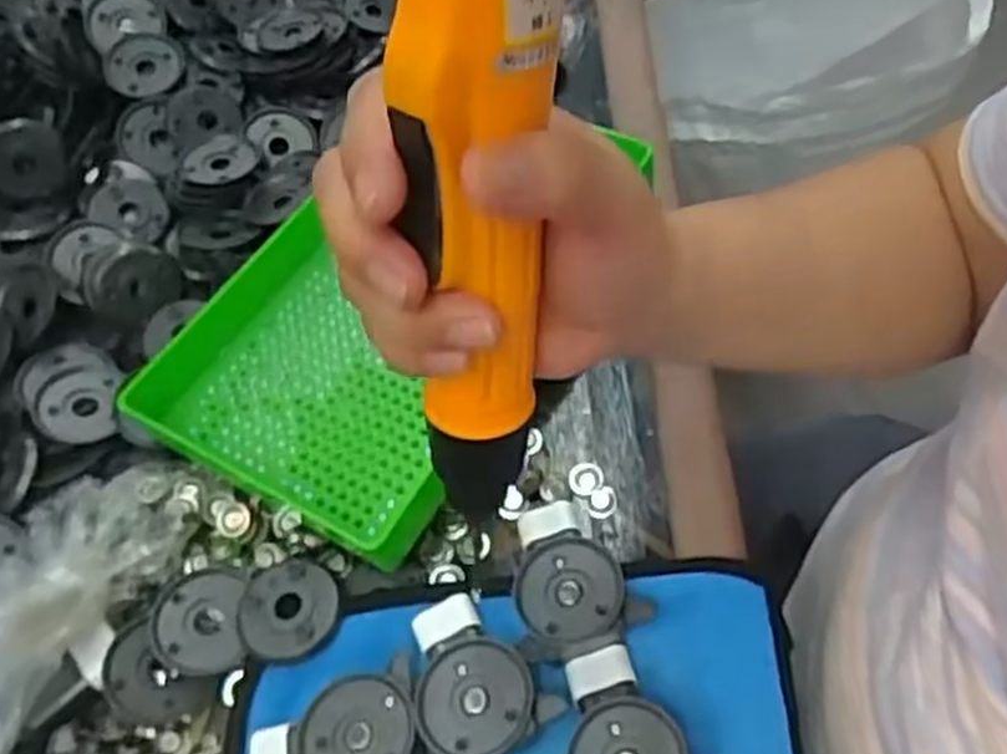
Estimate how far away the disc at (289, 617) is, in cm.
39.1
